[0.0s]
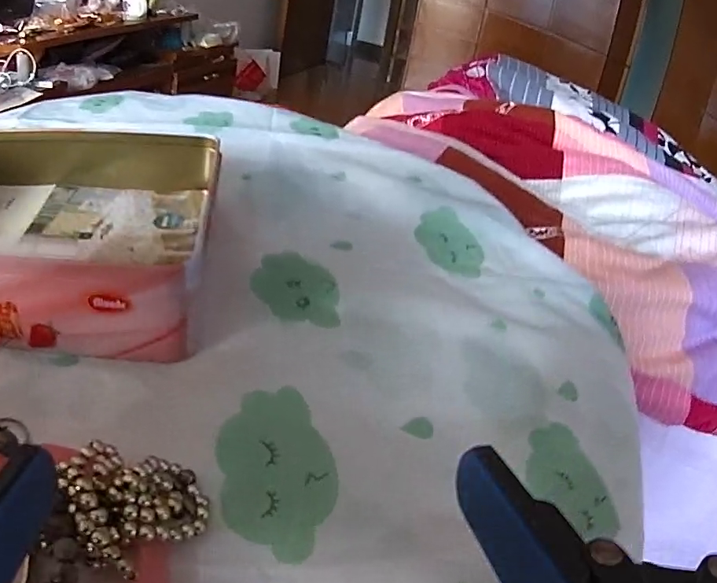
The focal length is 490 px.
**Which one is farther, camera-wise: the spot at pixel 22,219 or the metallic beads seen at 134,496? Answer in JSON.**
{"result": "spot at pixel 22,219"}

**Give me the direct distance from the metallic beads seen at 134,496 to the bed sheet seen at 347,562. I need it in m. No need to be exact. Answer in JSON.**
{"result_m": 0.07}

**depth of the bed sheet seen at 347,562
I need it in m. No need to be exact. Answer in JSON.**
{"result_m": 0.14}

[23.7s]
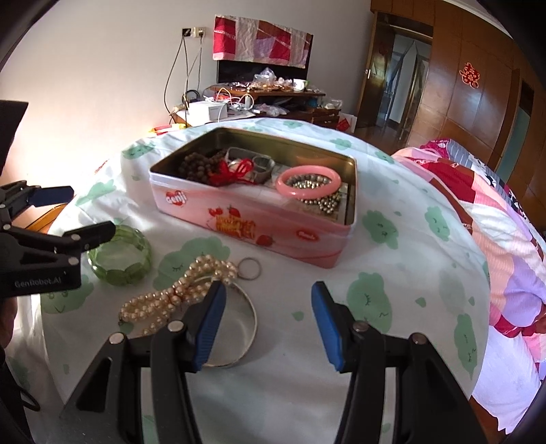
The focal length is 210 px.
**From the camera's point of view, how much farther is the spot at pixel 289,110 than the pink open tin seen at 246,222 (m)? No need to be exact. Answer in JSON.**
{"result_m": 1.27}

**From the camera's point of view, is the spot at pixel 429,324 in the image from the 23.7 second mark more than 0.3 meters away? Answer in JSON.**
{"result": false}

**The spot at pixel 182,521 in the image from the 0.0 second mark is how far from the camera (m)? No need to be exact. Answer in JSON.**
{"result_m": 0.13}

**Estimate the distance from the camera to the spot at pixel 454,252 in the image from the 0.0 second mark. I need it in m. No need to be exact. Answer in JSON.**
{"result_m": 0.31}

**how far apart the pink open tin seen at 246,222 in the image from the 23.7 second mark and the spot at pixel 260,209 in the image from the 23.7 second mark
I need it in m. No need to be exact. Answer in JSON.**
{"result_m": 0.02}

